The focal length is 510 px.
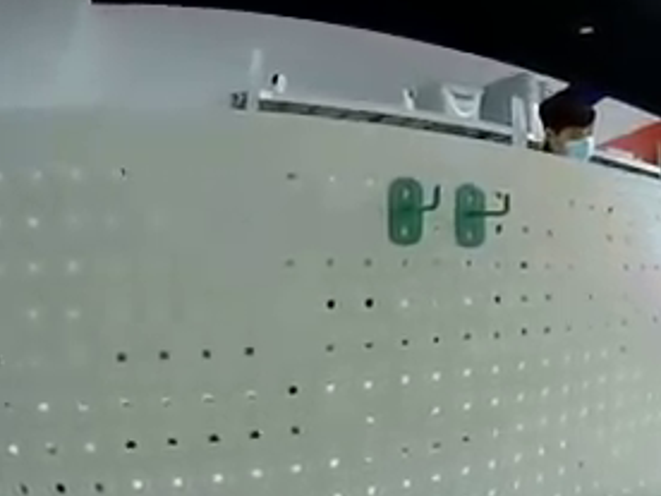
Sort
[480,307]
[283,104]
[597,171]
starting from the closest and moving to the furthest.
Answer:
[480,307] < [597,171] < [283,104]

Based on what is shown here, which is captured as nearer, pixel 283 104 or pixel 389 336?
pixel 389 336

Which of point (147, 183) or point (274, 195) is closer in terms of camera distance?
point (147, 183)

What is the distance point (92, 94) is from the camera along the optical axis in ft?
8.164

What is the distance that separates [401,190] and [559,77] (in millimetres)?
3835

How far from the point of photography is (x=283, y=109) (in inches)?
94.04

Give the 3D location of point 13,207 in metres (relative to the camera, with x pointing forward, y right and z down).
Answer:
(0.252, -0.186, -0.027)

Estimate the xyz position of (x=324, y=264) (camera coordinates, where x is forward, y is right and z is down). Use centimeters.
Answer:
(31.2, -0.4, 1.0)

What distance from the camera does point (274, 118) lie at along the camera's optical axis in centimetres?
30.3

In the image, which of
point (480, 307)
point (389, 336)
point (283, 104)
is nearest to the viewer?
point (389, 336)

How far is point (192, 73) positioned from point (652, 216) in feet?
8.862

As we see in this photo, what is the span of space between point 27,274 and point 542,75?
3.920 m

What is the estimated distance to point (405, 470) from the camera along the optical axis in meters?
0.326

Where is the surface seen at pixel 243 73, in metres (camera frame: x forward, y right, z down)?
(2.786, -0.534, -0.999)

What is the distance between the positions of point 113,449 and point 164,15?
292.0 centimetres

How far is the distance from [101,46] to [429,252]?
282.9 centimetres

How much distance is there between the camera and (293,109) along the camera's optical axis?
2.391 metres

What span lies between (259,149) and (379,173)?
7.9 centimetres

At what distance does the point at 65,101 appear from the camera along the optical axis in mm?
2426

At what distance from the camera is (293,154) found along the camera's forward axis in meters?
0.307

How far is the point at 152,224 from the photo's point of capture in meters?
0.279

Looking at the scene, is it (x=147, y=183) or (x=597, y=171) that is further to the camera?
(x=597, y=171)

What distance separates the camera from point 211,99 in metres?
2.727
